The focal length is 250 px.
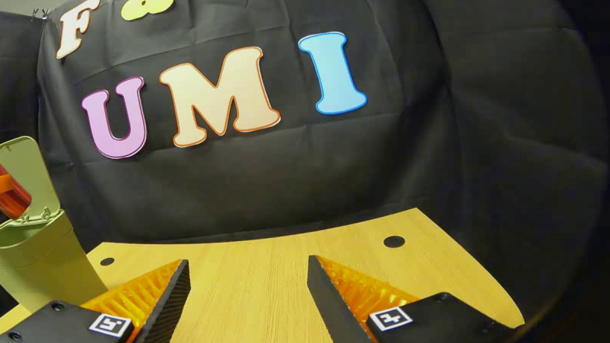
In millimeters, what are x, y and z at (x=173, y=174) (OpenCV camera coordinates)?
(-467, 11, 809)

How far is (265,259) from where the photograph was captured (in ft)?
2.04

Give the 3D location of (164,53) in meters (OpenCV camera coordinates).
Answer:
(-0.486, -0.507, 0.726)

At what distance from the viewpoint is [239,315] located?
40.7cm

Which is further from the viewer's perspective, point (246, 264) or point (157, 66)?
point (157, 66)

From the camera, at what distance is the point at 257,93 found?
0.77m

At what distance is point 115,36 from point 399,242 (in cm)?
133.6

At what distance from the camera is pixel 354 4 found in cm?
70.7

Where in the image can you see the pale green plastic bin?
(36, 258)

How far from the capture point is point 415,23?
2.342ft

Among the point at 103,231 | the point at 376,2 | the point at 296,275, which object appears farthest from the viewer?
the point at 103,231

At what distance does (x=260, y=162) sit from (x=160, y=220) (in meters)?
0.48

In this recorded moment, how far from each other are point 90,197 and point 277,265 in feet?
2.96

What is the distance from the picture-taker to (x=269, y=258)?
62.3cm

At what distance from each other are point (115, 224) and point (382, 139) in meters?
1.14

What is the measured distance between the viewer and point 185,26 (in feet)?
2.34

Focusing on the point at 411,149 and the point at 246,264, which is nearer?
the point at 246,264

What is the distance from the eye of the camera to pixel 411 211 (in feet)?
2.56

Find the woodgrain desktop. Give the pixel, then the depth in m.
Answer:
(247, 299), 0.460 m
